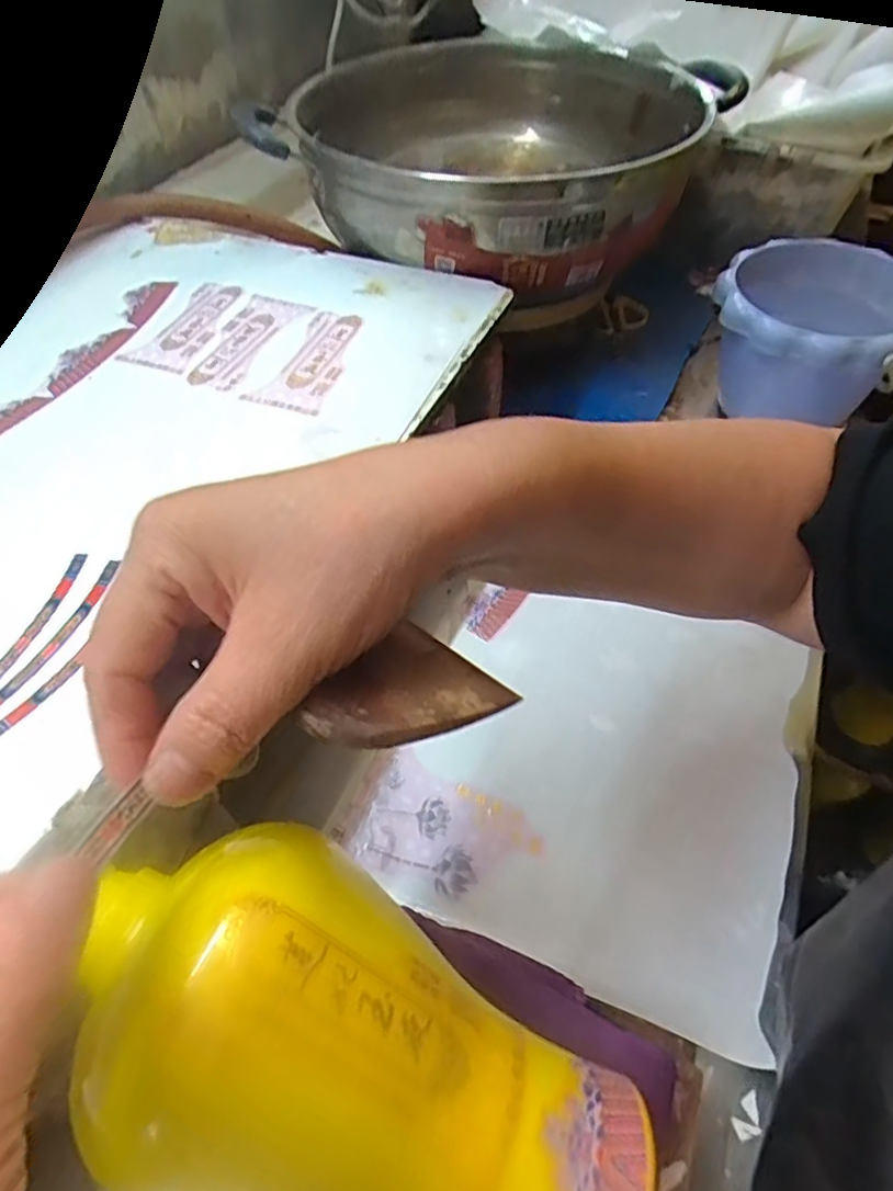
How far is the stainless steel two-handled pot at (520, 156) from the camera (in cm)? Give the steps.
Edge pixels: (232, 110), (705, 140)
Actual size ≈ 39.5 cm
Size in pixels = √((705 − 232)² + (140 − 110)²) = 474 px
Focal length ≈ 670 px
Depth = focal length × actual size / size in pixels = 670 × 39.5 / 474 = 55.8 cm
